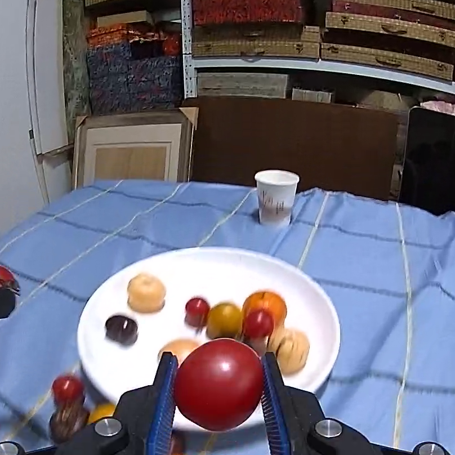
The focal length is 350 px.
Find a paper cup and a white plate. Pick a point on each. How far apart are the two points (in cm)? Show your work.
Paper cup: at (278, 187), depth ≈ 53.6 cm
White plate: at (215, 273), depth ≈ 43.1 cm
Gap in the image plane ≈ 17.0 cm
Depth gap = 53.6 - 43.1 = 10.5 cm
Straight-line distance = √(gap in the image plane² + depth gap²) = √(17.0² + 10.5²) = 20.0 cm
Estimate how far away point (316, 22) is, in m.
1.077
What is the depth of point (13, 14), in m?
0.999
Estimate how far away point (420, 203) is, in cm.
114.9
